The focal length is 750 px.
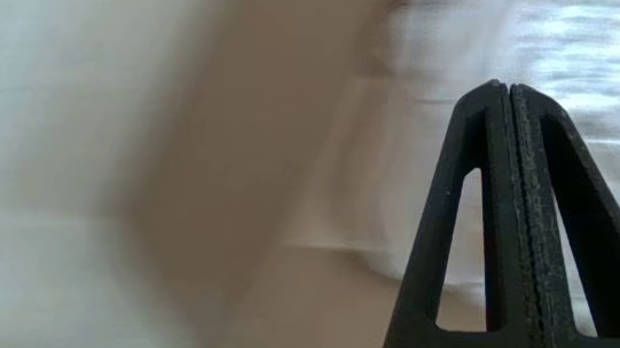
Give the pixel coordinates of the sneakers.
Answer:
(590, 7)

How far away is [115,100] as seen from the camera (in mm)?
321

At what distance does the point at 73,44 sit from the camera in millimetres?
299

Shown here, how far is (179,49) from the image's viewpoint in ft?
1.05

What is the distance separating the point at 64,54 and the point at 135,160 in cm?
6.0

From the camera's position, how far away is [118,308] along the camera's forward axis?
1.270 feet

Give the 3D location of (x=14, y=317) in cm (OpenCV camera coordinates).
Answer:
(-12.9, 6.3, 36.1)

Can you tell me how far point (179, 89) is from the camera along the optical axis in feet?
1.09

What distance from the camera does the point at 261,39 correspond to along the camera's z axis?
0.995 ft

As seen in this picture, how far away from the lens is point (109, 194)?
34.6 cm

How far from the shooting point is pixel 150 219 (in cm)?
35.5

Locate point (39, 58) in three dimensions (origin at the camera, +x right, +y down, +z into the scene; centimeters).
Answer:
(-9.9, -4.3, 29.7)
